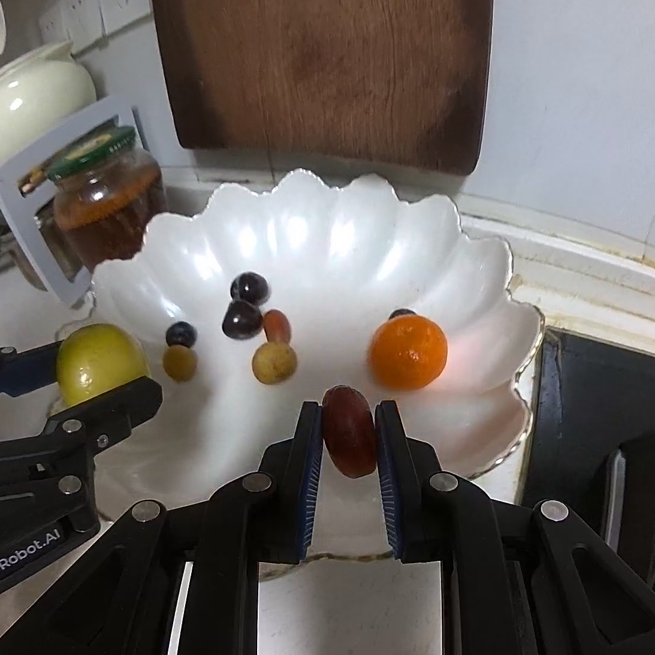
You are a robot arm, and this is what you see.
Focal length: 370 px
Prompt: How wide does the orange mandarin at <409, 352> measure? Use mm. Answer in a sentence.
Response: To fit around the orange mandarin at <409, 352>, the fingers should spread 45 millimeters.

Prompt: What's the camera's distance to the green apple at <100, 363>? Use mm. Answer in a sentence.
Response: The green apple at <100, 363> lies at roughly 123 millimeters from the camera.

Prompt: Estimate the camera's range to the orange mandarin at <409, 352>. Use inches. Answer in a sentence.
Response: Seen from the camera, the orange mandarin at <409, 352> lies at a depth of 8 inches.

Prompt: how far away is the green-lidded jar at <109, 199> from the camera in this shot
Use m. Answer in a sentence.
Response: Measured from the camera, the green-lidded jar at <109, 199> is 0.23 meters away.

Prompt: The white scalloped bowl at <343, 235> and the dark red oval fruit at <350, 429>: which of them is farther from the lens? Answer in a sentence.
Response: Of the white scalloped bowl at <343, 235> and the dark red oval fruit at <350, 429>, the more distant from the viewpoint is the white scalloped bowl.

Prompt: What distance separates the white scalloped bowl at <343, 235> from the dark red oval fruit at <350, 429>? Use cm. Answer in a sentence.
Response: The segment joining the white scalloped bowl at <343, 235> and the dark red oval fruit at <350, 429> has a length of 21 centimeters.

